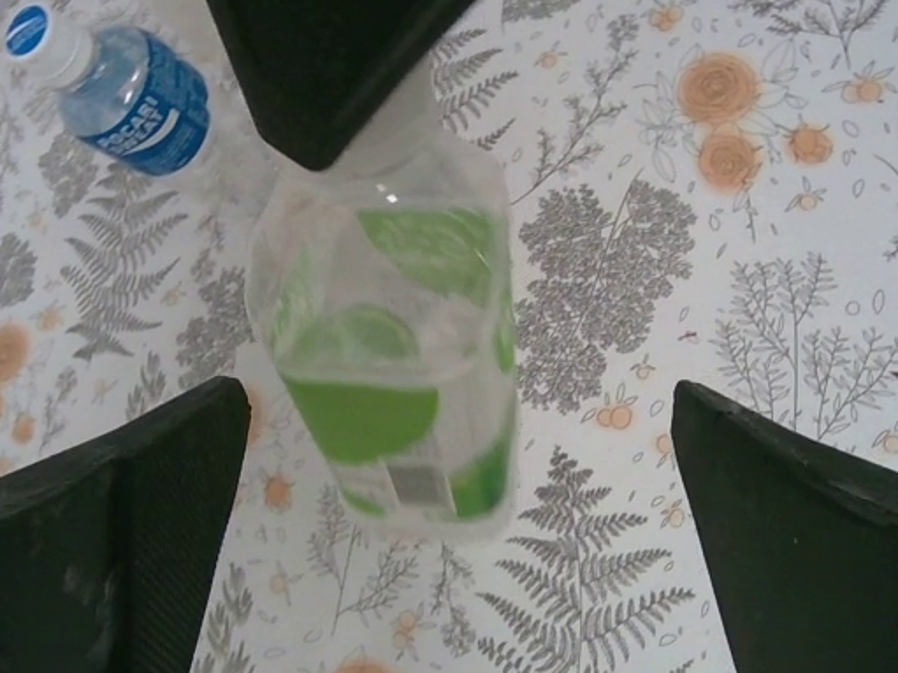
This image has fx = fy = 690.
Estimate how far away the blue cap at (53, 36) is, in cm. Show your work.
Real size ≈ 2.8 cm
Opposite edges: (30, 70), (68, 17)
Apparent size = √((68 − 30)² + (70 − 17)²) = 65 px
Distance from the camera = focal length × real size / apparent size = 690 × 2.8 / 65 = 29.7 cm
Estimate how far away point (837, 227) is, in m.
0.328
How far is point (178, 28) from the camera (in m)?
0.484
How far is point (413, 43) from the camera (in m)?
0.092
